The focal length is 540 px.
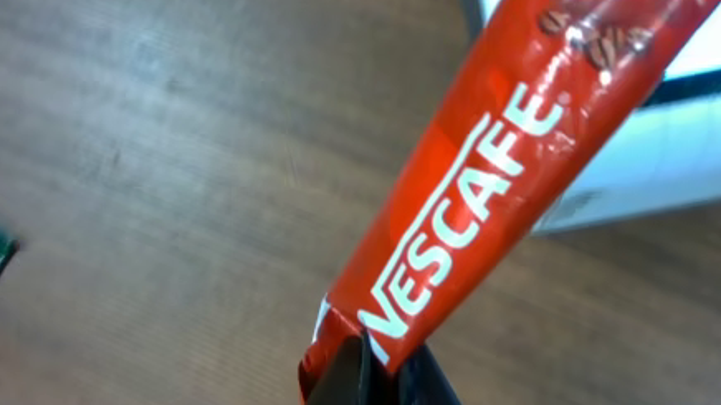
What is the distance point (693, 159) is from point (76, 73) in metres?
0.21

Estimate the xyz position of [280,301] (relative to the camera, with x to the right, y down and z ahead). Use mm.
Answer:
(-27, 34, 187)

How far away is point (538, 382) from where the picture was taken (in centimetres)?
17.4

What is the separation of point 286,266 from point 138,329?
0.06 metres

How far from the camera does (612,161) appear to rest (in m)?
0.12

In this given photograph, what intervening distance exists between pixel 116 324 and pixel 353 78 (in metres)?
0.12

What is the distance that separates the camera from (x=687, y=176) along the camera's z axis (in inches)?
5.04

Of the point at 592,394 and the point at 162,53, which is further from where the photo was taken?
the point at 162,53

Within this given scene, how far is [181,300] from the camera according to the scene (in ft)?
0.63

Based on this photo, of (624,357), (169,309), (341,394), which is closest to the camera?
(341,394)

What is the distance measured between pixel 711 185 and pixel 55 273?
0.711 feet

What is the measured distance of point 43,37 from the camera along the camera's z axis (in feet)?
0.68

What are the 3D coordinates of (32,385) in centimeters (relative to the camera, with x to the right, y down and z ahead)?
(-11.5, 6.4, 19.7)

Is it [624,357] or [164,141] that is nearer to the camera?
[624,357]

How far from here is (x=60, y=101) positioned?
0.666 ft

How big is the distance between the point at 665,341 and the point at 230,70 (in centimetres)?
17.4

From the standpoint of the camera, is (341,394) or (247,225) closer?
(341,394)

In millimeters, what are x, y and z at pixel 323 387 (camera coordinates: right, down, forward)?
(-5, 25, 75)

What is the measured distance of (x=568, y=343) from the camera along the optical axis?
174mm

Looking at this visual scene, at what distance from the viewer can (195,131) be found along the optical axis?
19.5 centimetres

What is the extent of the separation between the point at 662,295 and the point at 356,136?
114mm

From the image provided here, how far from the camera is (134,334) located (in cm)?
19.3

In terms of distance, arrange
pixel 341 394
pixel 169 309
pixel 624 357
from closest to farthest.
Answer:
pixel 341 394 → pixel 624 357 → pixel 169 309
